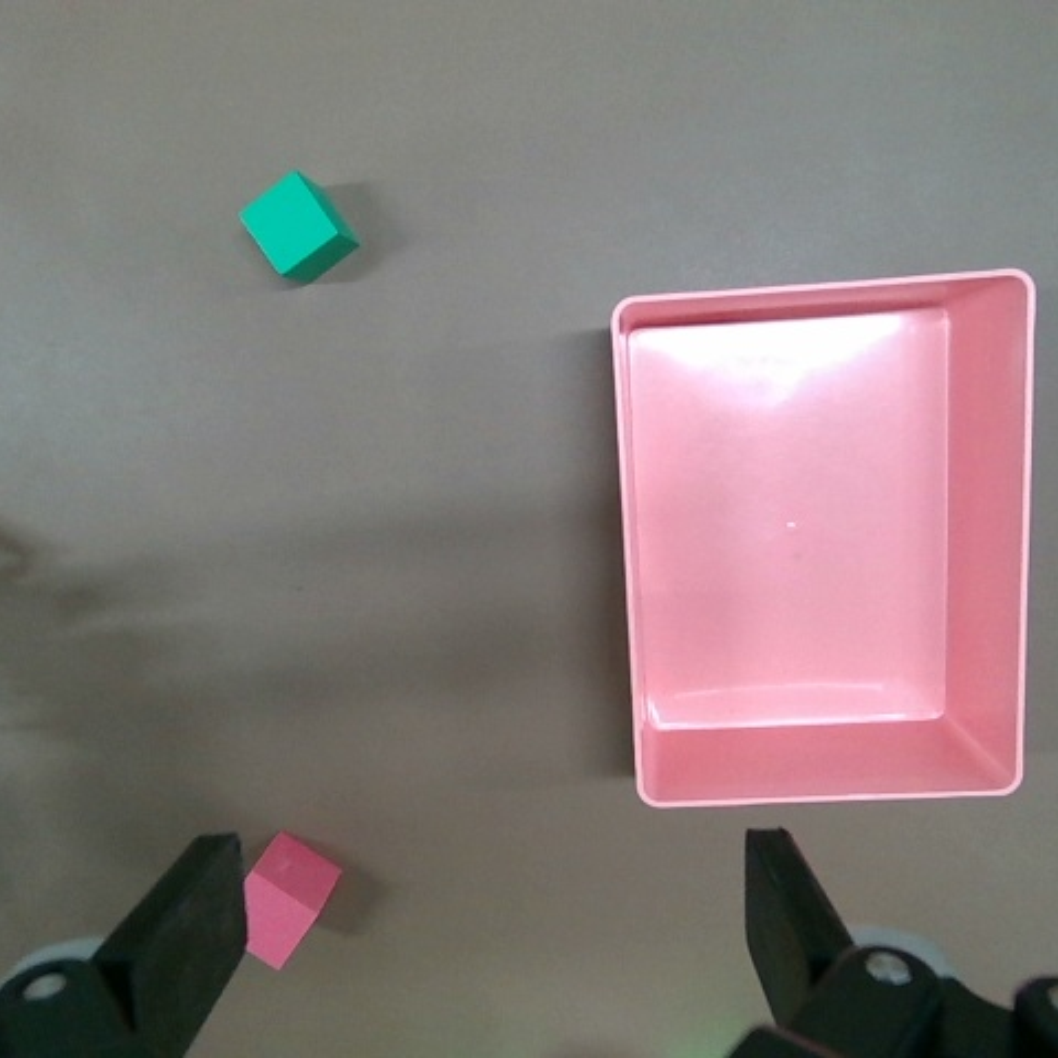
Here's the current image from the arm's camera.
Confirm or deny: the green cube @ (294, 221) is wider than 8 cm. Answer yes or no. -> No
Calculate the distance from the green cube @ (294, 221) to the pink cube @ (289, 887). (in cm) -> 47.9 cm
